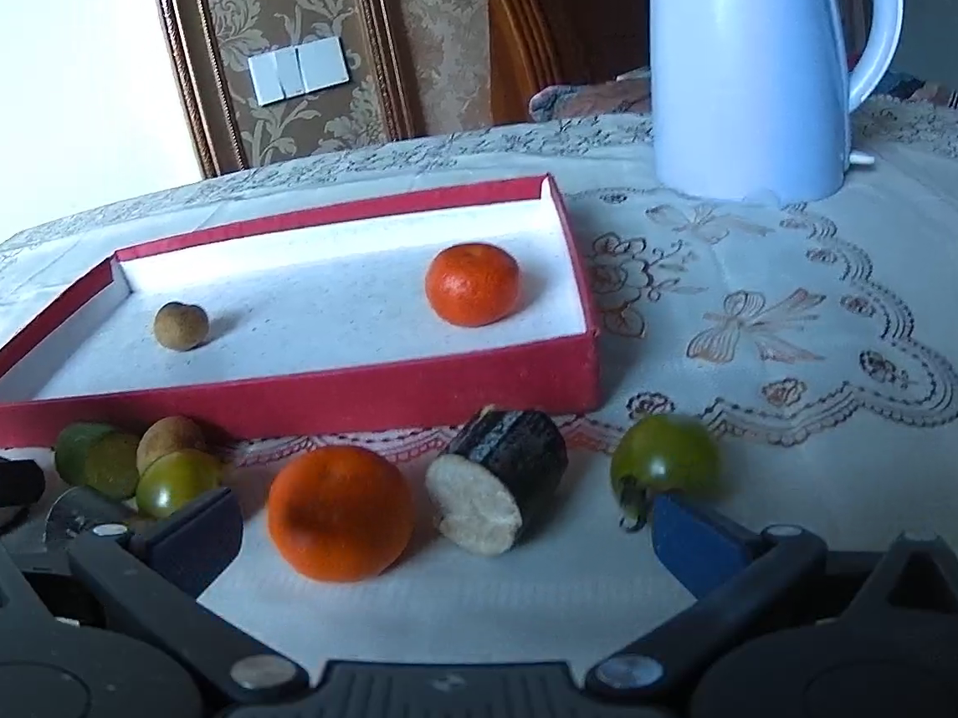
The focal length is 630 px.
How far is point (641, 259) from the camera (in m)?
0.321
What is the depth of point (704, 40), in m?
0.349
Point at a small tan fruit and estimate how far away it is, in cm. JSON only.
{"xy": [179, 327], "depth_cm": 31.1}
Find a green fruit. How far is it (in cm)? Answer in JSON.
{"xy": [183, 474], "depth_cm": 19.0}
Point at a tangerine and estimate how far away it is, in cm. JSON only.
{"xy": [337, 507], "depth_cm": 16.3}
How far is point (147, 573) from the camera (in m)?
0.073
